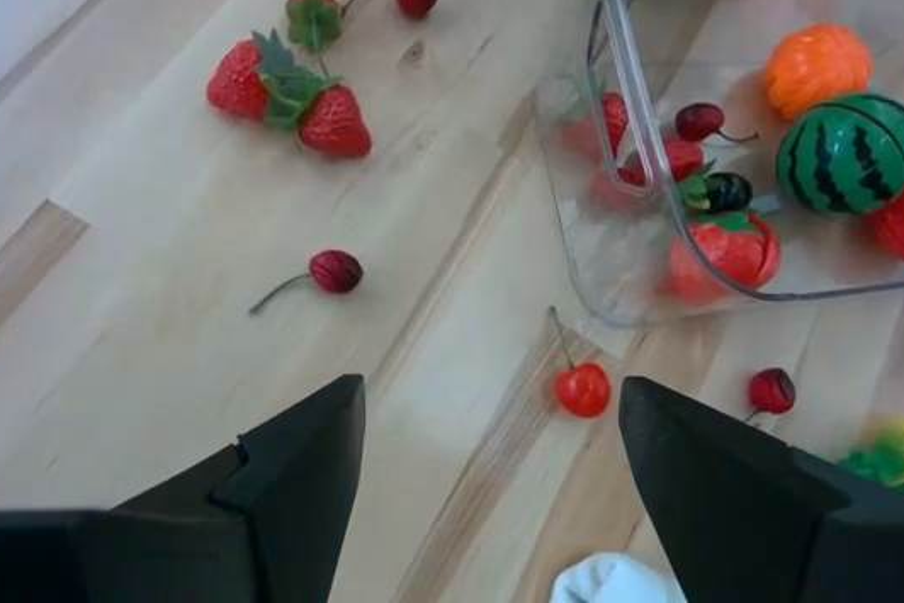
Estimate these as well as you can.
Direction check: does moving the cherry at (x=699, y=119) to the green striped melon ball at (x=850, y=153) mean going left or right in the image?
right
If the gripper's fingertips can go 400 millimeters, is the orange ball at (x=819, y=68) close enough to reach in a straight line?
yes
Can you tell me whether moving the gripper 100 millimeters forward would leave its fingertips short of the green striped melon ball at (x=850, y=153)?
yes
